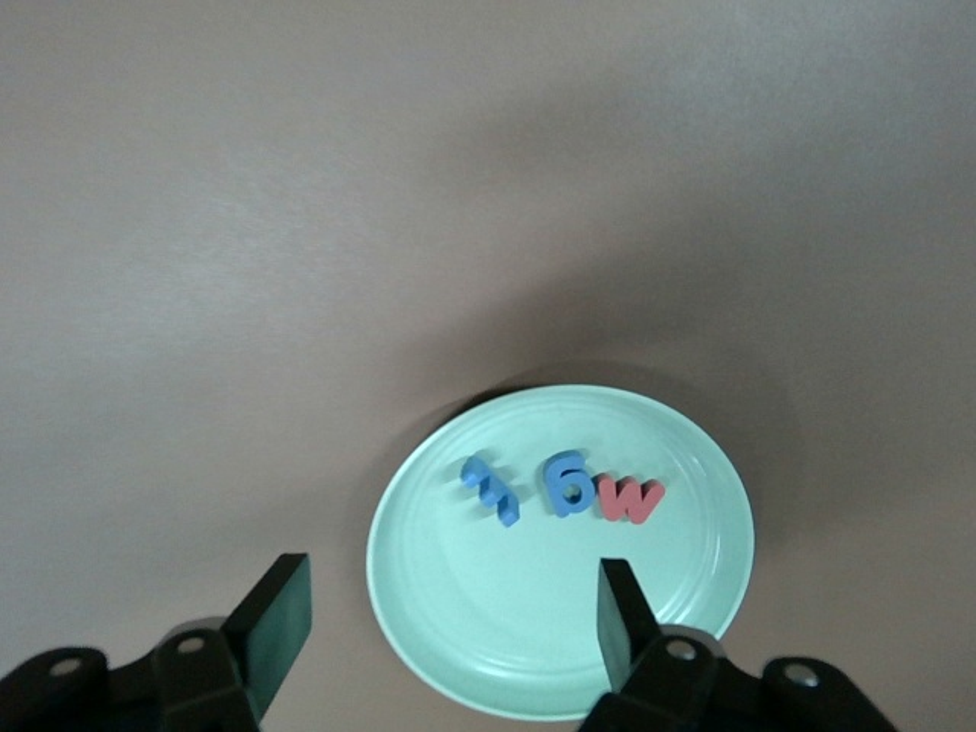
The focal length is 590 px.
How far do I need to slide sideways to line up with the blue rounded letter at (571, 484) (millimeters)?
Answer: 51 mm to the right.
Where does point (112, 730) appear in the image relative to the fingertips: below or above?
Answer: Below.
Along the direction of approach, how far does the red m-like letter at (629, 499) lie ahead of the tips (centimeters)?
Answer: 14.5 cm.
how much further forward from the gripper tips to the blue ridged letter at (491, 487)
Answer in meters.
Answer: 0.132 m.
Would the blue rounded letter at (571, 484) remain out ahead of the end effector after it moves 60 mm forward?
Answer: Yes.
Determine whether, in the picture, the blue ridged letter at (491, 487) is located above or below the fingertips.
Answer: Above.
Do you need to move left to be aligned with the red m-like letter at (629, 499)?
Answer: No.
